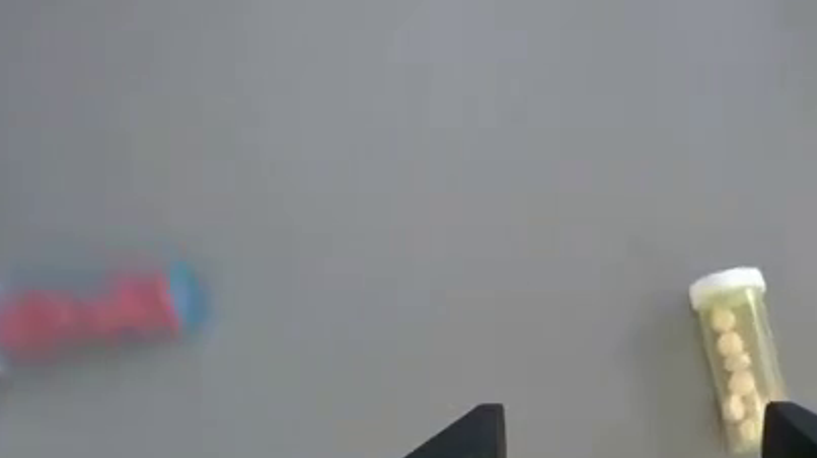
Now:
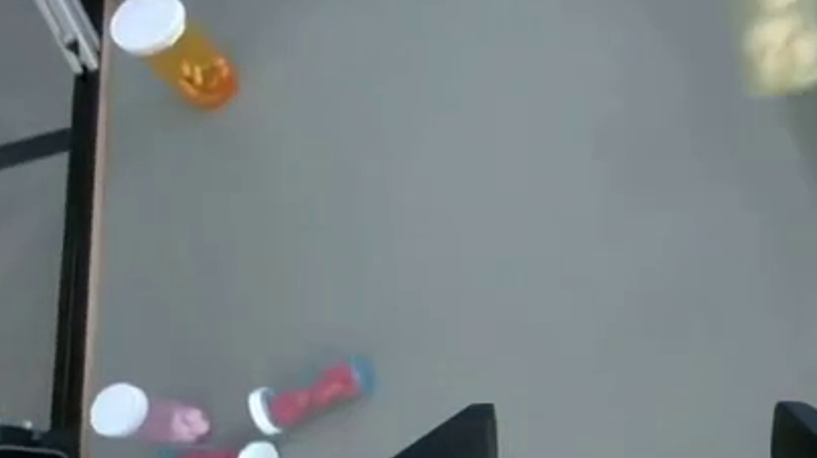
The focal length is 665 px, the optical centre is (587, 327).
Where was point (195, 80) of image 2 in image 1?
out of view
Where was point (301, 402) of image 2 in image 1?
[57, 324]
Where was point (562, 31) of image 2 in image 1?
out of view
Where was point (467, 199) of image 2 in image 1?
[428, 86]
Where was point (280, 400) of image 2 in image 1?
[13, 314]
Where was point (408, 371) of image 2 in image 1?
[270, 317]
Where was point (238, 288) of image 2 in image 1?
out of view
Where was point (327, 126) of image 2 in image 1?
out of view
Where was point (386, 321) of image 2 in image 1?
[252, 229]
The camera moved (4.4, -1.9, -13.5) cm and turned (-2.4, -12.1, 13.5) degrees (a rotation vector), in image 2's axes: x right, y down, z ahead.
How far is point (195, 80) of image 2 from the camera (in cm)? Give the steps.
Match in image 1: out of view, so can't triangulate
Depth by eye ≈ 43.9 cm
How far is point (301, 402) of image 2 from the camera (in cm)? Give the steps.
Match in image 1: (57, 324)
Lens distortion: too large to triangulate
Depth by eye ≈ 37.2 cm
